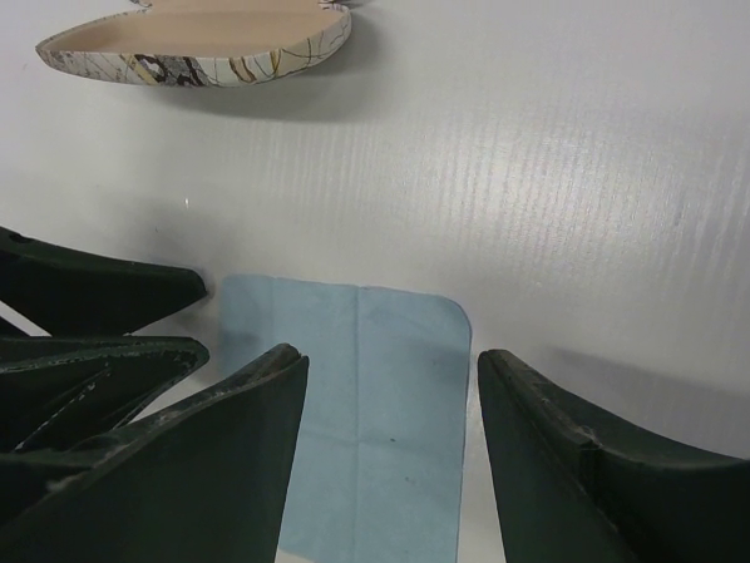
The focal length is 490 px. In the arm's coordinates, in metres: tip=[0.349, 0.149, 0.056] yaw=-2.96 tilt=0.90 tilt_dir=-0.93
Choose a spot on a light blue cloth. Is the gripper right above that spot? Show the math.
Light blue cloth: at (371, 513)
Going straight down, the gripper lands at: (453, 335)
Gap right in the image ≈ -0.038 m
Gap up in the image ≈ -0.084 m
Image right, in the arm's axes = (cos(yaw), sin(yaw)) = (cos(-2.96), sin(-2.96)) = (-0.984, -0.181)
Image up, in the arm's axes = (-sin(yaw), cos(yaw)) = (0.181, -0.984)
Move = gap right × image right + gap up × image up = -0.038 × (-0.984, -0.181) + (-0.084) × (0.181, -0.984) = (0.022, 0.090) m
New position = tip + move = (0.349, 0.149) + (0.022, 0.090) = (0.371, 0.239) m
Length of the move = √(0.022² + 0.090²) = 0.093 m
Lined up (within 0.02 m)? 0.093 ≥ 0.02, so no
